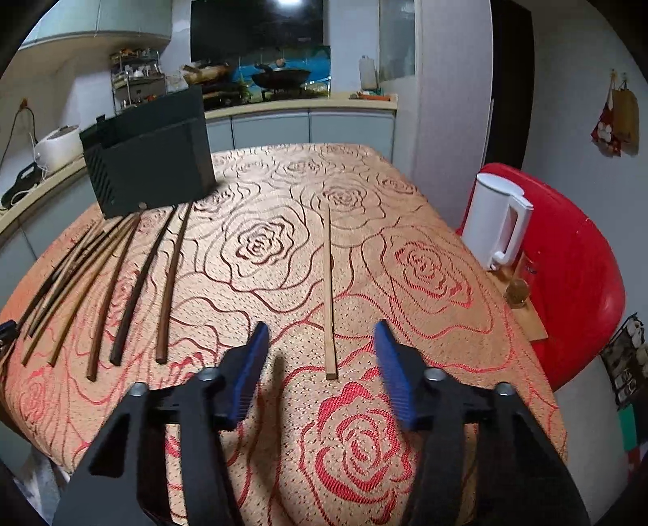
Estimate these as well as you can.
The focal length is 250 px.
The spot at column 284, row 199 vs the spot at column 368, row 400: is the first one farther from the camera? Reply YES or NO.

YES

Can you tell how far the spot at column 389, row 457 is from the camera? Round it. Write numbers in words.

Nine centimetres

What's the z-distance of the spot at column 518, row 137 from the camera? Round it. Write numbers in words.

One hundred thirty-six centimetres

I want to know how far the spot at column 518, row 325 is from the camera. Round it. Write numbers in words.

Fourteen centimetres

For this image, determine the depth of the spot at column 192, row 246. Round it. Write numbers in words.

Twenty-two centimetres

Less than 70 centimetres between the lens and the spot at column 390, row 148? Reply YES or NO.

NO

